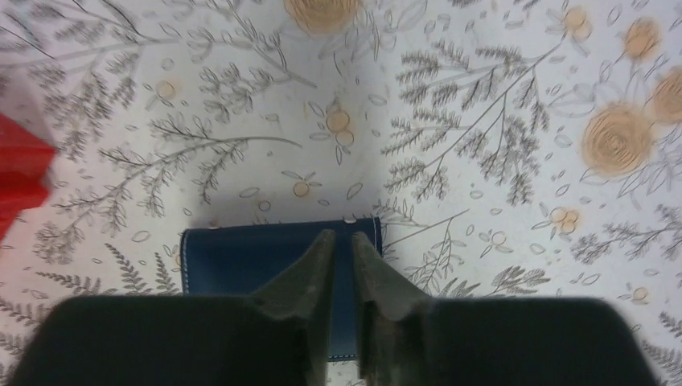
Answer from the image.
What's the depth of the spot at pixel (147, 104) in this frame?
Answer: It's about 18.6 centimeters away.
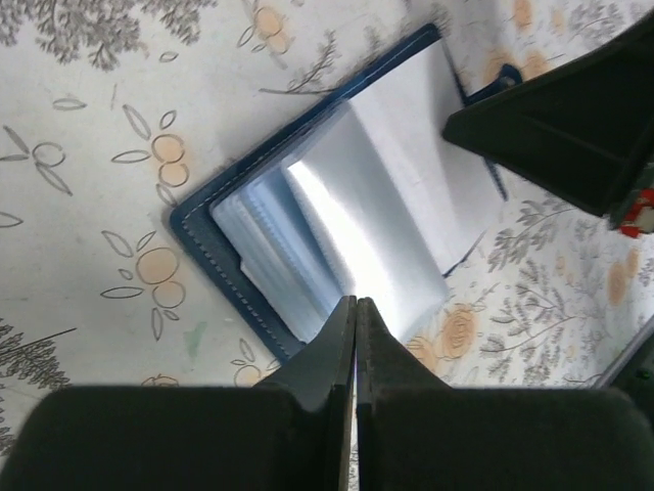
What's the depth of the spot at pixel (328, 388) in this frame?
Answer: It's about 7.5 centimeters away.
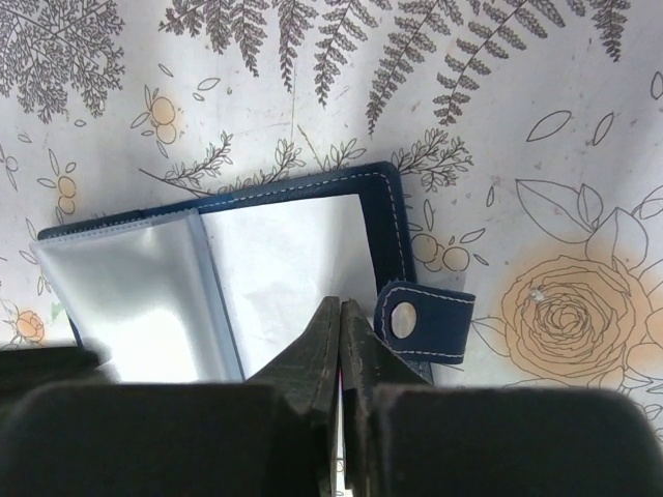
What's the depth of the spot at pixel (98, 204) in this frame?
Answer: It's about 18.6 centimeters away.
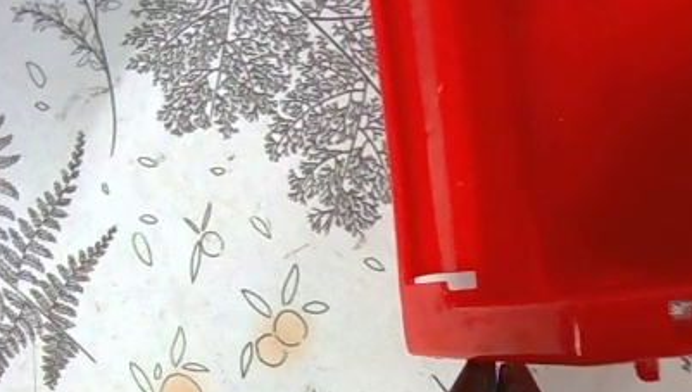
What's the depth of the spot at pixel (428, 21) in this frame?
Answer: It's about 14.6 centimeters away.
